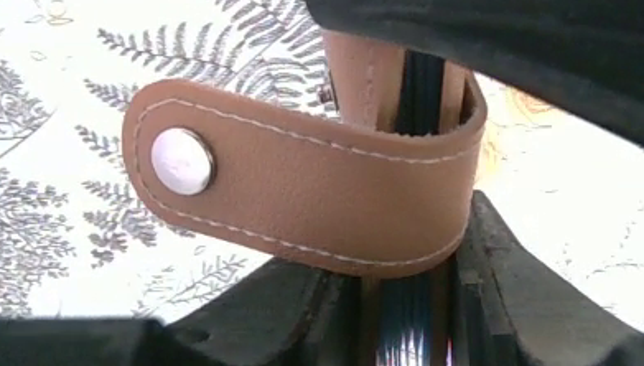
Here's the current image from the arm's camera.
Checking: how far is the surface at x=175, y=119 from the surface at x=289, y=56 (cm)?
17.6 cm
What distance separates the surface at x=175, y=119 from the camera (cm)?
9.4 cm
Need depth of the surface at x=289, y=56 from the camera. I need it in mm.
265 mm
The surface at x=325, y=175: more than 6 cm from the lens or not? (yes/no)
yes
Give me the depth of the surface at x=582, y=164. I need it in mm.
245 mm
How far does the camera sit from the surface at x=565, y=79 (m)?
0.062 m
